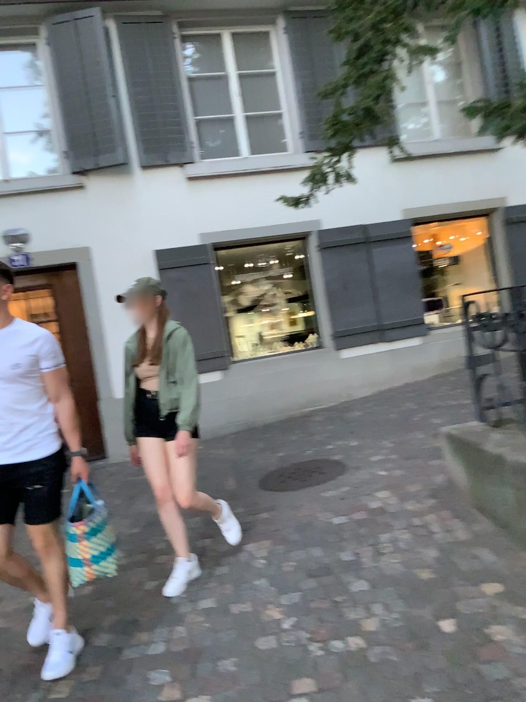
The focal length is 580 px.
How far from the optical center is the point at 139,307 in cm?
311

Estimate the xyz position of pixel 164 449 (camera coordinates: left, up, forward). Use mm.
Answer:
(513, -560, 3074)

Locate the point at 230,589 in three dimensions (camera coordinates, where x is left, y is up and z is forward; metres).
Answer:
(0.16, -1.24, 2.94)

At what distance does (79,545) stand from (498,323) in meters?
2.51

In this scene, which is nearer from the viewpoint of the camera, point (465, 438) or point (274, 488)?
point (465, 438)

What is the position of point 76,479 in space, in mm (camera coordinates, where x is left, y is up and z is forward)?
(816, -602, 2574)

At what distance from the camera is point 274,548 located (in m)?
3.33

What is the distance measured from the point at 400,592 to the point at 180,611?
3.43 ft

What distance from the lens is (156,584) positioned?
3145mm

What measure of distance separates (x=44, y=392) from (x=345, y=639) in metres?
1.64

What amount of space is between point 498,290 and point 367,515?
5.22 feet

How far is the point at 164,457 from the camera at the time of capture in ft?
10.1

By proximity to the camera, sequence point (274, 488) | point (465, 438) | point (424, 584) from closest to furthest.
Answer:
point (424, 584) < point (465, 438) < point (274, 488)

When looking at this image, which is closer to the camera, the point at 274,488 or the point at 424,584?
the point at 424,584

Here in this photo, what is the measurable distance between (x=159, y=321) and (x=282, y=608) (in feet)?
5.09

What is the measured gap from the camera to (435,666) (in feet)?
7.04

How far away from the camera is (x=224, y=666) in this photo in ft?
7.65

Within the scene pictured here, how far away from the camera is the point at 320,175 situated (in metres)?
2.56

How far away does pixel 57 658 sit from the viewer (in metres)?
2.49

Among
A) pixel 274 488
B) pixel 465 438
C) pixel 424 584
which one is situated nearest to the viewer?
pixel 424 584

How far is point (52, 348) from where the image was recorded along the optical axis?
262 centimetres

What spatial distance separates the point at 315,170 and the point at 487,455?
1832 millimetres
